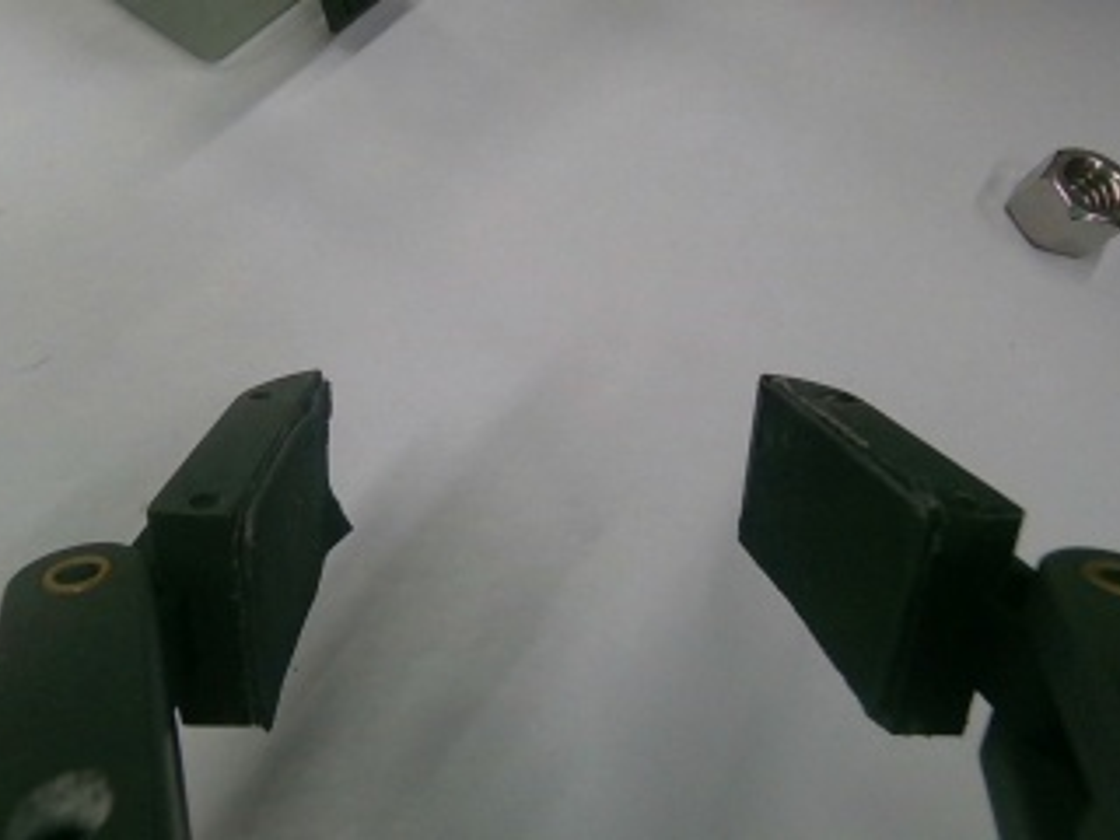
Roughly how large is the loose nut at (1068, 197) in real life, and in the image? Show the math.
Physical span ≈ 2.2 cm
Endpoints: (1040, 165), (1108, 241)
Span in the image = √((1108 - 1040)² + (241 - 165)²) = 102 px
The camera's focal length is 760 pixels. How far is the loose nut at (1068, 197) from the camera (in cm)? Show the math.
Distance = focal length · physical span / span in the image = 760 · 2.2 / 102 = 16.4 cm
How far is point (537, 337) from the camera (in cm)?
14.9
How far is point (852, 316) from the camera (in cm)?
16.1
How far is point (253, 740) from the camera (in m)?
0.12
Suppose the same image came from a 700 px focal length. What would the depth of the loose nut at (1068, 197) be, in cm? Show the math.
Distance = focal length · physical span / span in the image = 700 · 2.2 / 102 = 15.1 cm
